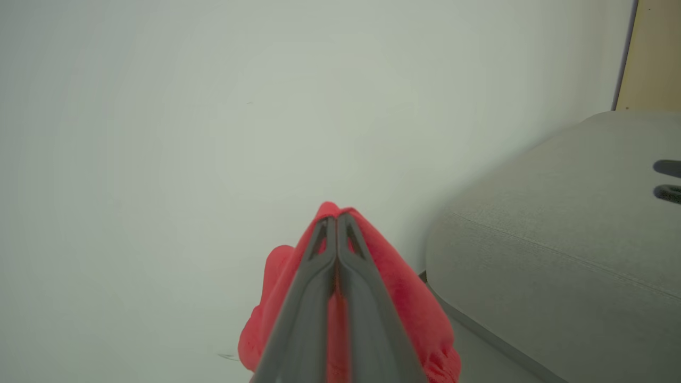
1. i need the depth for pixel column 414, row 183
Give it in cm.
64.0
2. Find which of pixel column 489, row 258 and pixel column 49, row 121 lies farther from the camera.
pixel column 489, row 258
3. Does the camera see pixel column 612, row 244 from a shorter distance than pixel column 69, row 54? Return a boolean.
false
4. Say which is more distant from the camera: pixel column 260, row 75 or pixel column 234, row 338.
pixel column 234, row 338
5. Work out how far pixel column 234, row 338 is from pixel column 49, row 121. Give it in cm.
43.4
